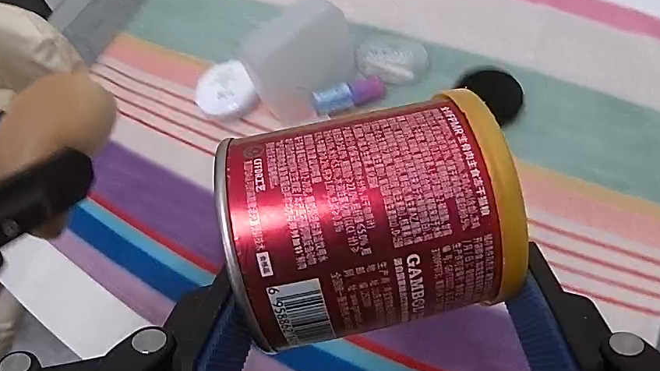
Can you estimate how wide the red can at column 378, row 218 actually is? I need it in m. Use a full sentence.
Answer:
To fit around the red can at column 378, row 218, the fingers should spread 0.060 m.
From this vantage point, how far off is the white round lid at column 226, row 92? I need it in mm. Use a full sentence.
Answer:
The estimated depth of the white round lid at column 226, row 92 from the camera is 381 mm.
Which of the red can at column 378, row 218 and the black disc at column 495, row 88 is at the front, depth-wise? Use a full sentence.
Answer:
The red can at column 378, row 218 and the black disc at column 495, row 88 differ in depth, and the closer of them is the red can.
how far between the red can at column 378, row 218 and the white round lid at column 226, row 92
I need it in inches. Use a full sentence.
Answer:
The actual distance between the red can at column 378, row 218 and the white round lid at column 226, row 92 is close to 12.6 in.
